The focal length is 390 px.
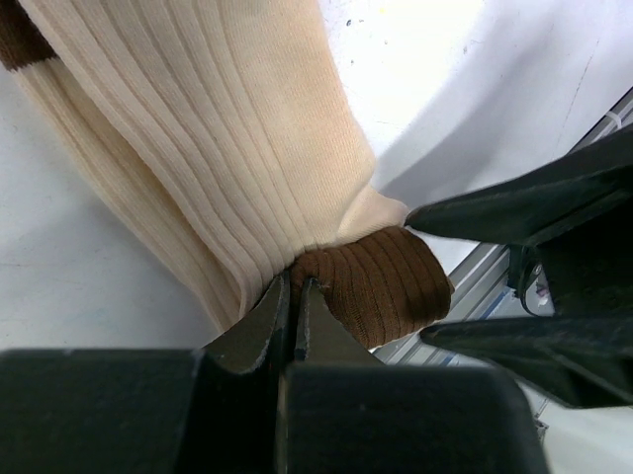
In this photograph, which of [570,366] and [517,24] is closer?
[570,366]

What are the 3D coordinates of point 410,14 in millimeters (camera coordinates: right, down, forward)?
(39, -93, 157)

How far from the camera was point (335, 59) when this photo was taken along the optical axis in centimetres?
14.1

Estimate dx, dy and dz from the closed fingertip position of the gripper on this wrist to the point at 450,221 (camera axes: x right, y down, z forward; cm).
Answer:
(6.1, -2.5, 0.7)

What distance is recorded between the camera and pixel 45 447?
29mm

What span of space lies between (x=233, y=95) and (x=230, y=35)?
0.64 inches

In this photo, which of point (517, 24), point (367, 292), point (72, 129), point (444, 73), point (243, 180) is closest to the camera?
point (72, 129)

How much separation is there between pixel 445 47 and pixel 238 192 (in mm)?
125

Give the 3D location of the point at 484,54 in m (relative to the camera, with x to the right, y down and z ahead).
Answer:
(0.089, -0.097, 0.201)

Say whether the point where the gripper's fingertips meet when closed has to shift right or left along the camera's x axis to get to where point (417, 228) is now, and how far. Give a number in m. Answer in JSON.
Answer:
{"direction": "right", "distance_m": 0.049}

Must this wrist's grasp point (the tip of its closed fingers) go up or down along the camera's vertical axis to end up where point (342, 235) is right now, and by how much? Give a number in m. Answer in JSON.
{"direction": "up", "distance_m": 0.019}

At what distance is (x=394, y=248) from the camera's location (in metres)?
0.163

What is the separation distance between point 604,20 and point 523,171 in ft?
0.429

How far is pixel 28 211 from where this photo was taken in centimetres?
9.5

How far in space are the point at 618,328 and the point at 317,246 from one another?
10.4 centimetres

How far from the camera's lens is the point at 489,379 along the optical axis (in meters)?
0.033

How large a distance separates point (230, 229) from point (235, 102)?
0.041 m

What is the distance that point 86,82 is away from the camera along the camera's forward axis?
0.089 meters

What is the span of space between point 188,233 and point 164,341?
4.1cm

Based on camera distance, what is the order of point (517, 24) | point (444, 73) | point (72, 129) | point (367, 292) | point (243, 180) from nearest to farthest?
point (72, 129)
point (243, 180)
point (367, 292)
point (444, 73)
point (517, 24)

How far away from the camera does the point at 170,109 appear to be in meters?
0.104

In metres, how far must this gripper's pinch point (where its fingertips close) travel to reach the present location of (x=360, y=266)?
0.026

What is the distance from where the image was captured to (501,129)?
0.243 meters

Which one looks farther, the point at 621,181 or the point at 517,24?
the point at 517,24

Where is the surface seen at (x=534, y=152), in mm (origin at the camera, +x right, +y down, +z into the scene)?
(166, -66, 290)

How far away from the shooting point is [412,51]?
6.51 inches

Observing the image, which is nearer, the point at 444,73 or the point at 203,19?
the point at 203,19
